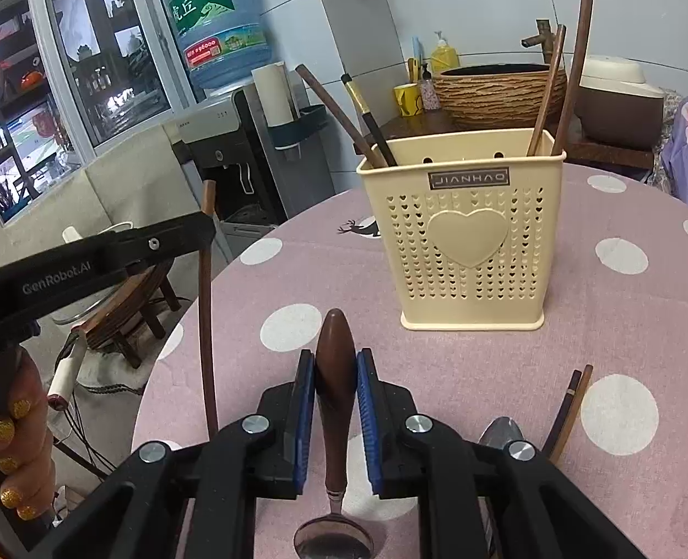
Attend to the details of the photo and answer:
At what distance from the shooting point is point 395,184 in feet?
0.713

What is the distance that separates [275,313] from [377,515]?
250 mm

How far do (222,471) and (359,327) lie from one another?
0.268 m

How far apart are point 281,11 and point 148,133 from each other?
0.561 metres

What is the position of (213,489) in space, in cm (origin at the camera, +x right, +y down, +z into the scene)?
(-2.6, 4.3, 5.6)

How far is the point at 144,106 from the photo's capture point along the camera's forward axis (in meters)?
0.890

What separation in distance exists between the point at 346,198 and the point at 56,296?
536 mm

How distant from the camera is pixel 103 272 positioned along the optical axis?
91 mm

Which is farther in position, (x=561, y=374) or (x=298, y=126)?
(x=298, y=126)

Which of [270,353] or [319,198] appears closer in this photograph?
[270,353]

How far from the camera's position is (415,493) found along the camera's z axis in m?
0.068

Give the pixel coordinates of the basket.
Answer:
[467,243]

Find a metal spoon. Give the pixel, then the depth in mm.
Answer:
[335, 359], 114 mm

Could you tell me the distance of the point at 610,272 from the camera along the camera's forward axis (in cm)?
27.5

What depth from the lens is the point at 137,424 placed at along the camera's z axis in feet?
0.932

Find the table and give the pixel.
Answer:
(638,315)

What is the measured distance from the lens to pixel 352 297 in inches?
14.42

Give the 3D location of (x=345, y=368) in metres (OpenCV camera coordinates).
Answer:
(0.001, 0.031, 0.114)

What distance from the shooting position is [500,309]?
0.260 m

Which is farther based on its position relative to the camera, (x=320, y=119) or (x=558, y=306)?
(x=320, y=119)
